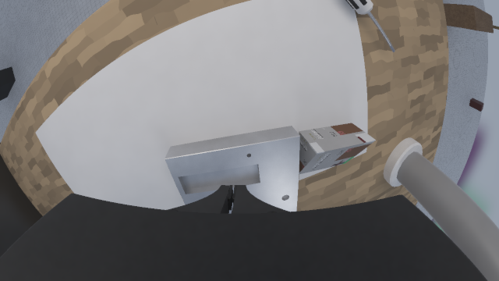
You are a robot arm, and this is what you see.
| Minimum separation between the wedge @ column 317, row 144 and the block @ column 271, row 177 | 0.3 inches |
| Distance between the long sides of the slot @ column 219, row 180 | 0.9 inches |
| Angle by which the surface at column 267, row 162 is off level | 0° |
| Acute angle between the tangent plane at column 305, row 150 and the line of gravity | 0° |
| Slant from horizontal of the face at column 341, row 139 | 90° |
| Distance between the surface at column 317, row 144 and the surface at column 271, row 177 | 2.2 inches |
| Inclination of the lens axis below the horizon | 62° |
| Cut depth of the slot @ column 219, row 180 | 0.3 inches |
